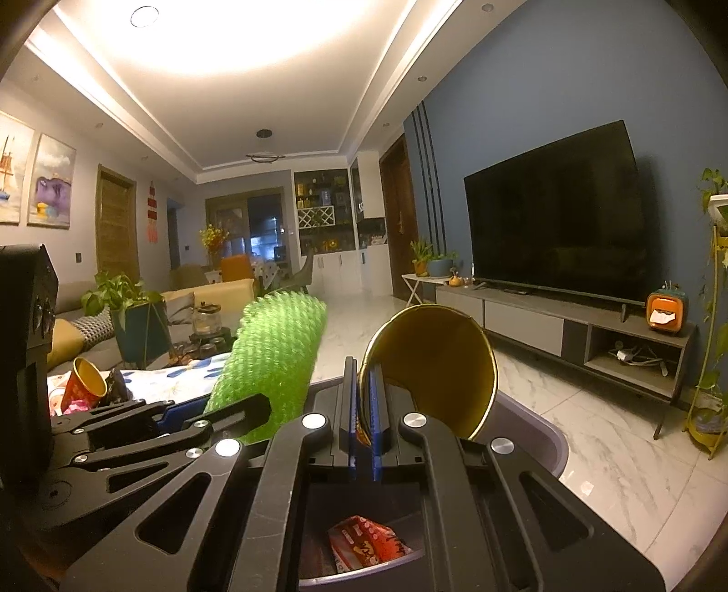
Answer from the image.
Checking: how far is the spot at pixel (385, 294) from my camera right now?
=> 4677 mm
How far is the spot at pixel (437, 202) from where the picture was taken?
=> 2814 mm
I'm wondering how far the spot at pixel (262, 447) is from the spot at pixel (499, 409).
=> 212 mm
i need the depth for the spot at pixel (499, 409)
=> 212 mm
